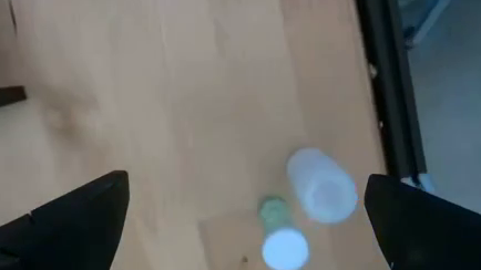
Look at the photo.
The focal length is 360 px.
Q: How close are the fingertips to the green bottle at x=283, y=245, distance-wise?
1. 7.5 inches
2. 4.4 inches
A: 2
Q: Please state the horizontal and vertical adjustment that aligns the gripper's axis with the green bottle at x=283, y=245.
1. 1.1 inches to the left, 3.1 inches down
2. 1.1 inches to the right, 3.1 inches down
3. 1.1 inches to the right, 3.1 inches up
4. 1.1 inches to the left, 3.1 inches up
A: 2
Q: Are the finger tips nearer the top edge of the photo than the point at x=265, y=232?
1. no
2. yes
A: 2
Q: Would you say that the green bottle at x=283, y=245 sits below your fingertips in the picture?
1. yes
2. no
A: 1
